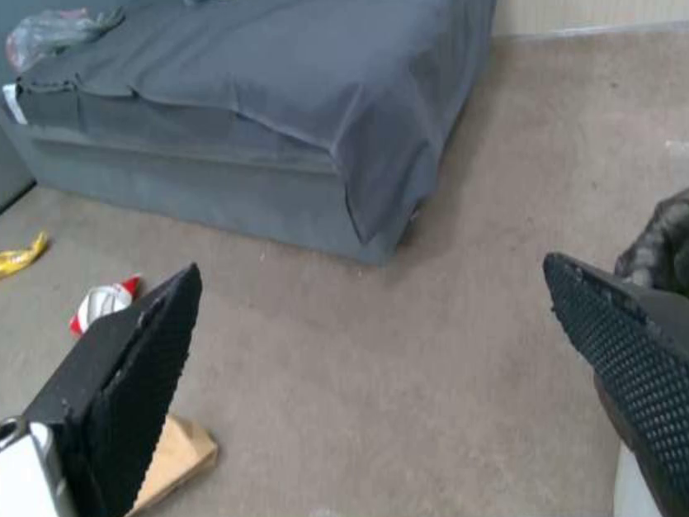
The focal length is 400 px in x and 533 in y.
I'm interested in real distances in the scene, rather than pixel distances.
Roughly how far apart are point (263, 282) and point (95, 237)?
61.5cm

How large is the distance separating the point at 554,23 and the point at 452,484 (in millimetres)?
1065

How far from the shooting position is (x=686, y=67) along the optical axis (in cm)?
92.2

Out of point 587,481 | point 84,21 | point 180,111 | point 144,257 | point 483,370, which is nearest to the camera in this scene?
point 587,481

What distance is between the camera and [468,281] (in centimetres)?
68.7

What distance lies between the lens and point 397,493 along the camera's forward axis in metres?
0.51

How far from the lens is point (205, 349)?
736 millimetres

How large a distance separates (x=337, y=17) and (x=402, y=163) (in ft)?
0.89

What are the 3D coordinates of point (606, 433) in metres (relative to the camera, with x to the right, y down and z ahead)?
(0.318, 0.160, 0.496)

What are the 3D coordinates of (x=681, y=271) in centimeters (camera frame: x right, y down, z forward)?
(27.8, 0.8, 33.6)

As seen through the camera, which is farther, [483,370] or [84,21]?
[84,21]

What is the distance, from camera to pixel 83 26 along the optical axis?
1175mm

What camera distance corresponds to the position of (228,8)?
3.202 ft

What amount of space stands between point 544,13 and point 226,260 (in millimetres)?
1013

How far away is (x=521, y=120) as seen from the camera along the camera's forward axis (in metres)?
0.94

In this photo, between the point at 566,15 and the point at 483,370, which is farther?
the point at 566,15

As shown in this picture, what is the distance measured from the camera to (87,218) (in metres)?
1.18

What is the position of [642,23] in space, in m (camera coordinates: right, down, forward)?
(0.777, -0.460, 1.058)

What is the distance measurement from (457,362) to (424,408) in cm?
7.6

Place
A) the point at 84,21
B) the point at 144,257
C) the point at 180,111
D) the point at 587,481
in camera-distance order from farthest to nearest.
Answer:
the point at 84,21
the point at 144,257
the point at 180,111
the point at 587,481

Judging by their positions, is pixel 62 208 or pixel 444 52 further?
pixel 62 208

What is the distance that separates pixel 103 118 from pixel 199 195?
9.79 inches

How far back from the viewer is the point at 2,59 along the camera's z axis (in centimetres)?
125.3
